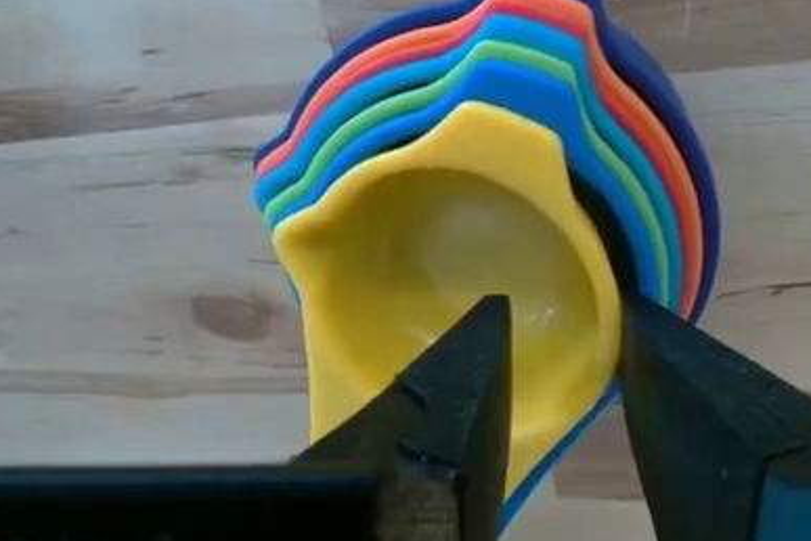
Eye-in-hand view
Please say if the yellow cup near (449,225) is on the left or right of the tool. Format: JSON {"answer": "left"}
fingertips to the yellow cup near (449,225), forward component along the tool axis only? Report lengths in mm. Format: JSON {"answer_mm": 17}
